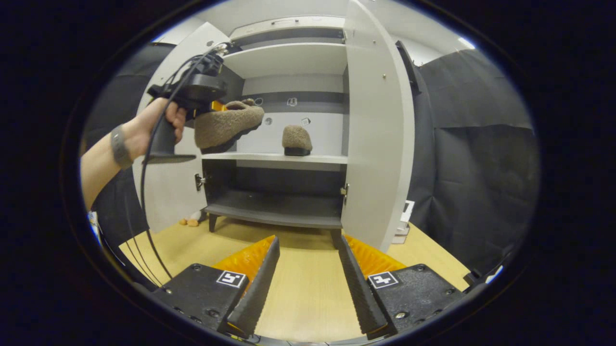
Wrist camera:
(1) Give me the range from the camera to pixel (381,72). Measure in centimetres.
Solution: about 14.2 centimetres
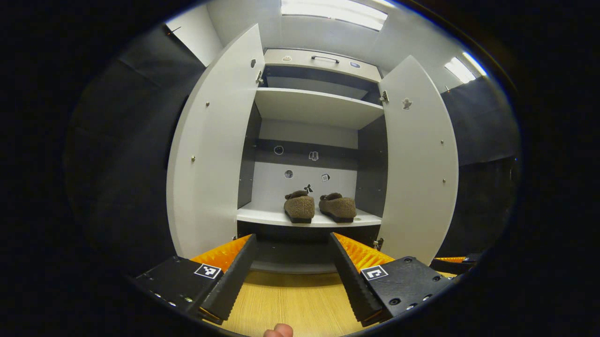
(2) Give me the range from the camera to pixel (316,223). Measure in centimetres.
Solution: about 40.5 centimetres
